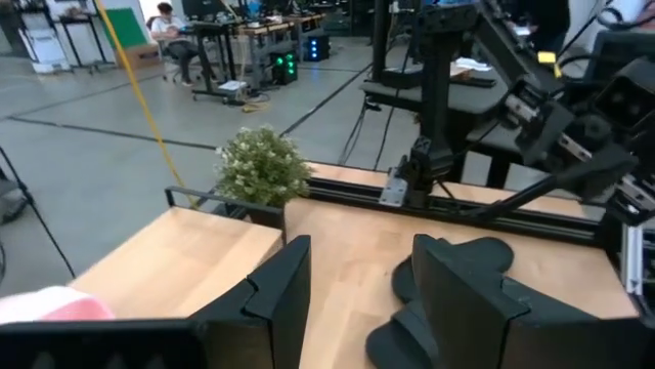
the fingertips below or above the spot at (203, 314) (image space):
Above.
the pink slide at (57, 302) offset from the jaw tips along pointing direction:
14.3 cm.
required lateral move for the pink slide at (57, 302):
Left.
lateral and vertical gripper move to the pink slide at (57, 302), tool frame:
Left by 25.4 cm, down by 14.1 cm.
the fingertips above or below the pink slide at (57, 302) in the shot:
Above.
